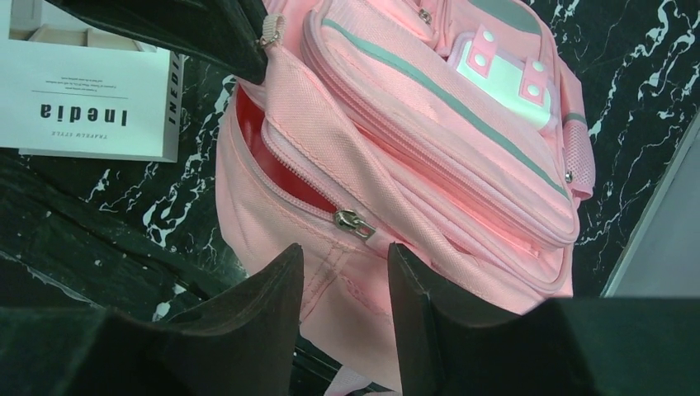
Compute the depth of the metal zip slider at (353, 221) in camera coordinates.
~16 cm
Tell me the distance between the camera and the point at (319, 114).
~15 cm
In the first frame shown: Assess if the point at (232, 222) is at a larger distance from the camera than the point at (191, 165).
nope
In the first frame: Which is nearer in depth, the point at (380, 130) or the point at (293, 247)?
the point at (293, 247)
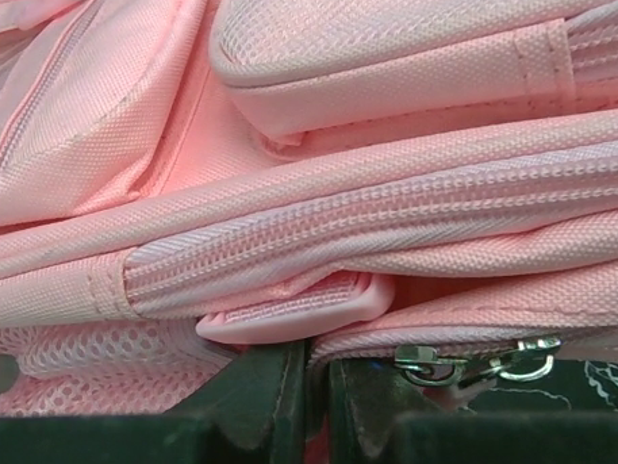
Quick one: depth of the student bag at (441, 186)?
~10 cm
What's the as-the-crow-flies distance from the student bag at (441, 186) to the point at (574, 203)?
~2 cm
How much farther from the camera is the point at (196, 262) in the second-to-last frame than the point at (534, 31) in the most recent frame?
31 cm
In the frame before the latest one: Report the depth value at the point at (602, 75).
~46 cm
